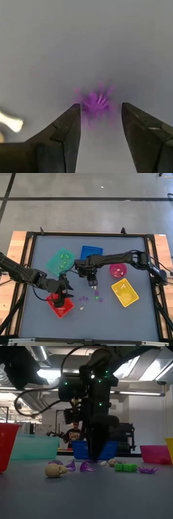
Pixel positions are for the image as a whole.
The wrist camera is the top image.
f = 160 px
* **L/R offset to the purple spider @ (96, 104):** Left by 0.4 centimetres.
